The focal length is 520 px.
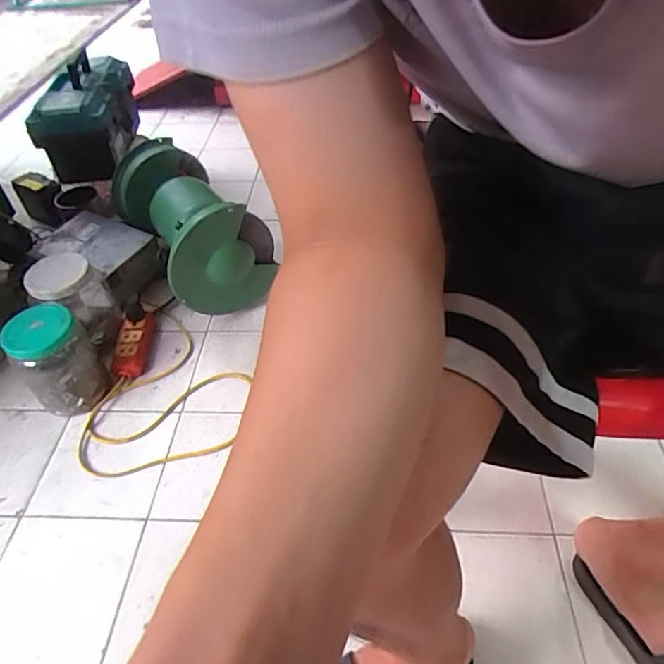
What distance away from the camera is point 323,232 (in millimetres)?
263

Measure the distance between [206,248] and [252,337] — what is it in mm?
214

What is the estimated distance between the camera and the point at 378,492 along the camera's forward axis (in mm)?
196

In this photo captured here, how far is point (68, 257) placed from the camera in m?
1.012

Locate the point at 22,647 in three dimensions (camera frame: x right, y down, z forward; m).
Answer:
(-0.391, 0.399, 0.663)

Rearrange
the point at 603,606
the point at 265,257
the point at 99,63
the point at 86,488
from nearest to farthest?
the point at 603,606 → the point at 86,488 → the point at 265,257 → the point at 99,63

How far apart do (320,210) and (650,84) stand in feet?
0.464

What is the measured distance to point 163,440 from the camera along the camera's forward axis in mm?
881

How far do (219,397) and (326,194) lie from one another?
73.6 centimetres

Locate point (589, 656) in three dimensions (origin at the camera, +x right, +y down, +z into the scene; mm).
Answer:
(314, 396, 640)

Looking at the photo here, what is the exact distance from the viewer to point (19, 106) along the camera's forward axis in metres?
1.890

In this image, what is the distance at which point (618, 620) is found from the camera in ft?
2.137

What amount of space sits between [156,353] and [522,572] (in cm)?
71.3

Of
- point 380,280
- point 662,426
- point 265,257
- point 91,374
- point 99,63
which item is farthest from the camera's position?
point 99,63

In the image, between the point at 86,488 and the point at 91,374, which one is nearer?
the point at 86,488

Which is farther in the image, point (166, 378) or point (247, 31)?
point (166, 378)

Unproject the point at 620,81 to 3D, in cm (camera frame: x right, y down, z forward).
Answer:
(10.7, -9.3, 19.5)

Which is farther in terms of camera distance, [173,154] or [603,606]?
[173,154]

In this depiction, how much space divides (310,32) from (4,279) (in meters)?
1.213

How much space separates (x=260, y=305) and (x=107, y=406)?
13.84 inches

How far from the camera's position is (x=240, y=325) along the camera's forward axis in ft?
3.467

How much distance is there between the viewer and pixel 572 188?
353 mm

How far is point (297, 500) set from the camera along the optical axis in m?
0.177
